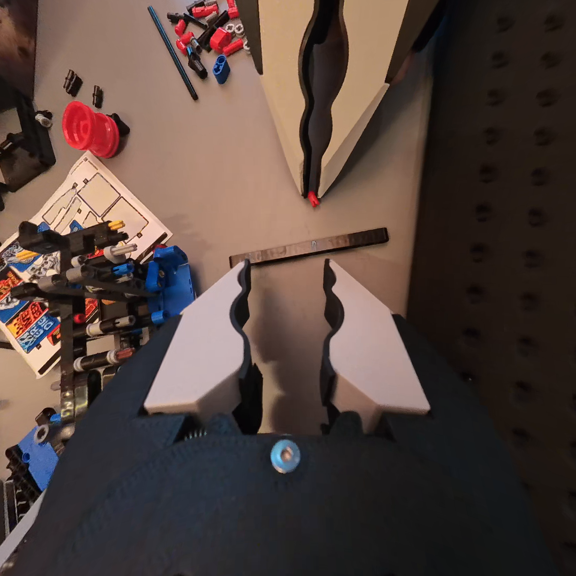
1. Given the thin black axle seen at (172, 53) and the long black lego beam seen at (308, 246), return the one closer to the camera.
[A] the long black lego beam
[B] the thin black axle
A
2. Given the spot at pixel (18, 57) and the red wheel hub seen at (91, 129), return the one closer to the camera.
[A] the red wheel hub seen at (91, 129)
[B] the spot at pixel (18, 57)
A
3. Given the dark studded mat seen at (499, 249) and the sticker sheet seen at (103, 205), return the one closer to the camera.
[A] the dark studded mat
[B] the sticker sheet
A
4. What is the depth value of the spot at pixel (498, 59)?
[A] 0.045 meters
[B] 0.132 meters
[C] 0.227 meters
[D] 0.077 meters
B
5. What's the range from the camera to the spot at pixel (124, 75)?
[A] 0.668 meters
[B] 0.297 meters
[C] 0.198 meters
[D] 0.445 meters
C
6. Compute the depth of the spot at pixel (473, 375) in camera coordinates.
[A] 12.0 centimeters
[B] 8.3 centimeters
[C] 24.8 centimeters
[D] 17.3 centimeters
A
